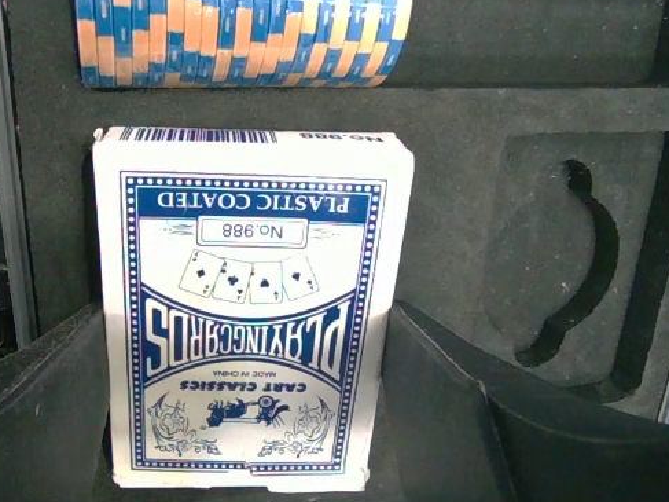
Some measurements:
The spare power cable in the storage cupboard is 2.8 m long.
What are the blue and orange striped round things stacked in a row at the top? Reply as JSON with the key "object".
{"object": "poker chips"}
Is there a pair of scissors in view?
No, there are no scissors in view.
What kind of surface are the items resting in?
They're resting in a dark grey molded insert with shaped recesses.
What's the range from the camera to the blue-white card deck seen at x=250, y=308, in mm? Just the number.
130
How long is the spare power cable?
2.8 m
